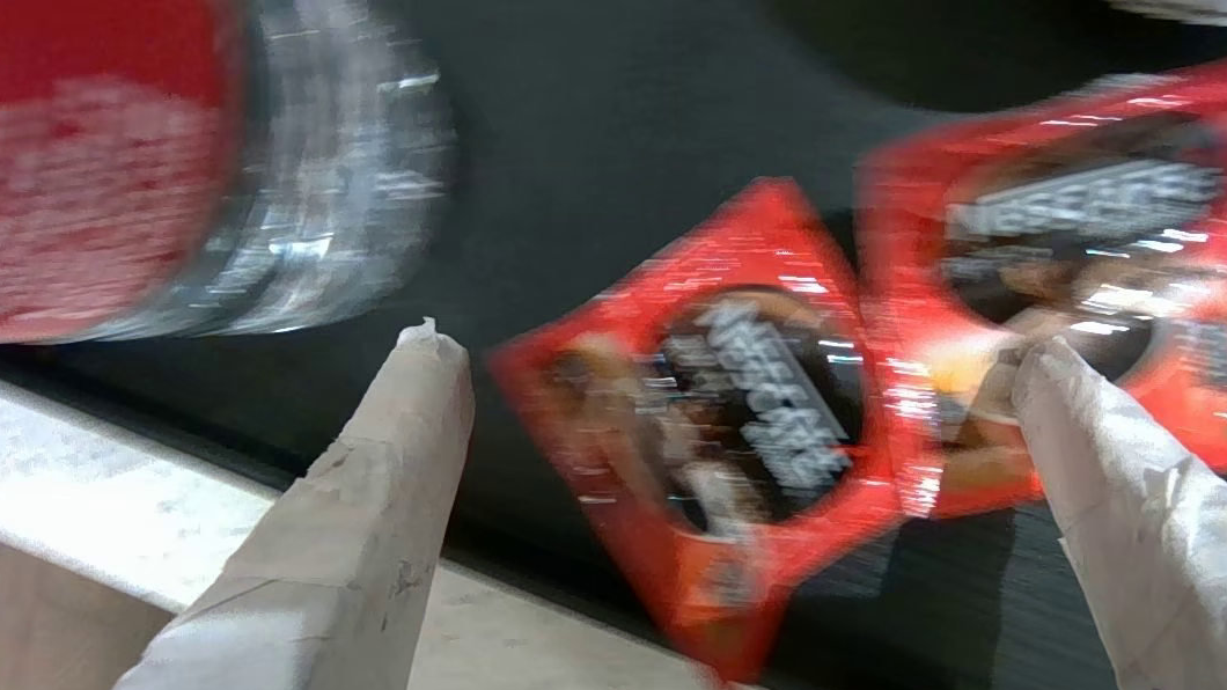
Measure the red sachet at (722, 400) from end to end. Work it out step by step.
Real size ≈ 6.0 cm
Edges: (636, 269), (828, 562)
Size in the image = √((828 - 636)² + (562 - 269)²) = 350 px
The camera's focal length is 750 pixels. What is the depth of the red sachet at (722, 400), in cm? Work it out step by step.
Depth = focal length · real size / size in the image = 750 · 6.0 / 350 = 12.9 cm
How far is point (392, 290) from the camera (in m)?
0.137
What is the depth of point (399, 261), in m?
0.131
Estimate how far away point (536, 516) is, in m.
0.145
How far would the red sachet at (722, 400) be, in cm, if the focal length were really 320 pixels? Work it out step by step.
Depth = focal length · real size / size in the image = 320 · 6.0 / 350 = 5.5 cm
